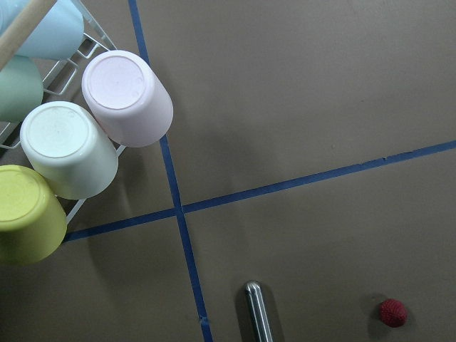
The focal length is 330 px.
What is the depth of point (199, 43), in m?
0.424
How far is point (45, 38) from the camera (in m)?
0.311
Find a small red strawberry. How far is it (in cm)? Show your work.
Pixel: (393, 311)
Edges: (393, 299), (393, 327)
Apparent size = 327 - 299 = 28 px
Actual size ~ 3.0 cm
Depth = focal length * actual size / apparent size = 330 * 3.0 / 28 = 35.4 cm
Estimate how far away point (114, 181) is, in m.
0.408
